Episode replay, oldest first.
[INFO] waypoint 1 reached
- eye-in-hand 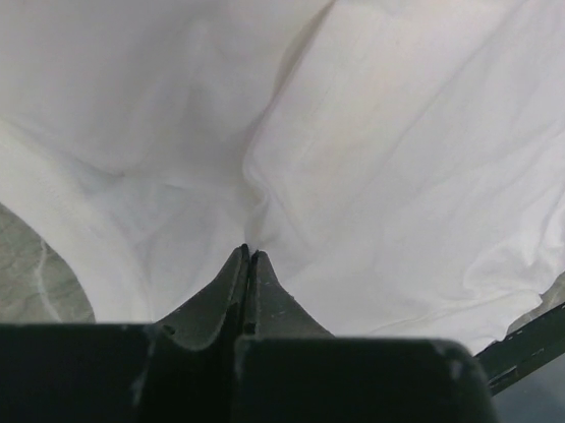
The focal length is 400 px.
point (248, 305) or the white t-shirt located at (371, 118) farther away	white t-shirt located at (371, 118)
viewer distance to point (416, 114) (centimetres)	19.4
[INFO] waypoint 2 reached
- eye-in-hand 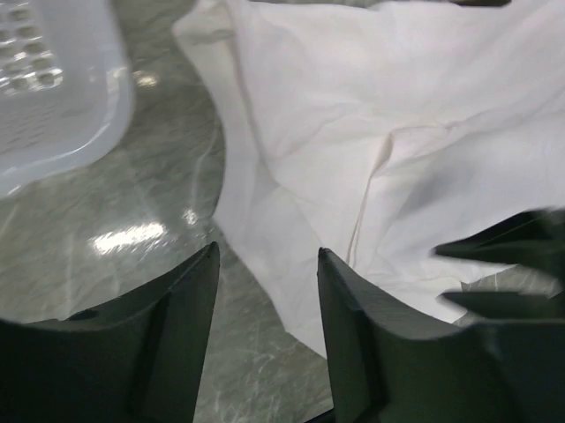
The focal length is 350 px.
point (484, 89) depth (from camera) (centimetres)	36.9
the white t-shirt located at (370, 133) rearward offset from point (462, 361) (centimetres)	29.9
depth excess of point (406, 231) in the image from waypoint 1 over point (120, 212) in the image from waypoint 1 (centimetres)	8.1
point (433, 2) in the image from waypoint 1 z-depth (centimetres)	16.4
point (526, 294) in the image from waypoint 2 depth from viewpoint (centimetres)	25.5
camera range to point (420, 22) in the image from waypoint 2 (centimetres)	31.9
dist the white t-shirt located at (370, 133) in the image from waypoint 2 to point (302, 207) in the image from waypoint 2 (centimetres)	9.7
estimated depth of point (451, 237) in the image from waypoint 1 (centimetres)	26.7
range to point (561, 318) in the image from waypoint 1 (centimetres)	42.3
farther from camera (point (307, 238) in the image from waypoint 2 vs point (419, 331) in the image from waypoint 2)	point (307, 238) in the image from waypoint 2
